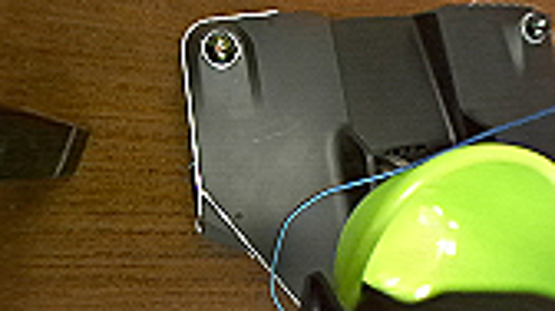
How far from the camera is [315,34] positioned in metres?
0.458

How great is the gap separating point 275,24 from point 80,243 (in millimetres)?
591

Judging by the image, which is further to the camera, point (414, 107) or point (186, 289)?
point (186, 289)

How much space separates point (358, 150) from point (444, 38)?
26.8 cm

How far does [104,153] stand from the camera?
0.660m

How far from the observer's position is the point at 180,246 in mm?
671

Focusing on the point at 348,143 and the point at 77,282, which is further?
the point at 77,282

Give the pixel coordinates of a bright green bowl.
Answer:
(464, 226)

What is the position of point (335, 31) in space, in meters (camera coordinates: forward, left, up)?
(0.476, -0.092, 0.197)

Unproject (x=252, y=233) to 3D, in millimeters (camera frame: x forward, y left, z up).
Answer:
(399, 33, -103)

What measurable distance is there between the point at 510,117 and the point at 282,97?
0.391 meters

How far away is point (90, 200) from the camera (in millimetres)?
646

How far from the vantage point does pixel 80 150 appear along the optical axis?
0.672 m

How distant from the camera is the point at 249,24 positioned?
440 mm

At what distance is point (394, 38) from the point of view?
1.754ft

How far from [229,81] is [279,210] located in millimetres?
193

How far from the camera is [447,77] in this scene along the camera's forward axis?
50.8 centimetres

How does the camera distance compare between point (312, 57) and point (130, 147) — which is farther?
point (130, 147)
